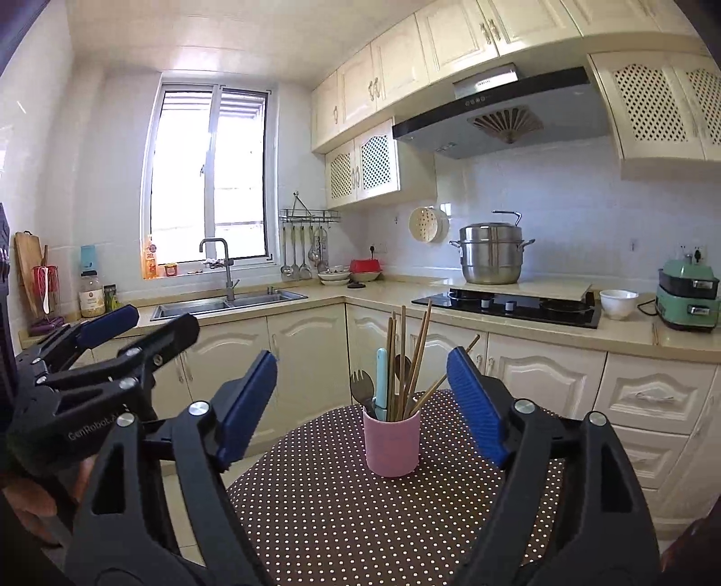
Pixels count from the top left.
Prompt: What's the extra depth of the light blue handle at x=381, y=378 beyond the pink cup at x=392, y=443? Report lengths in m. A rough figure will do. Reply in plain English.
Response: The gap is 0.06 m.

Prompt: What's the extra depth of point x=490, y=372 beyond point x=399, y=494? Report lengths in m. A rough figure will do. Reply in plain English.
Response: The gap is 0.53 m.

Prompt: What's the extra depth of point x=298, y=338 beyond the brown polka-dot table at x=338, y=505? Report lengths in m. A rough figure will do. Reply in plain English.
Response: The gap is 1.03 m.

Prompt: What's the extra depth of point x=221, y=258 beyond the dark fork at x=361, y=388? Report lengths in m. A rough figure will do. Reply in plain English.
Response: The gap is 1.23 m.

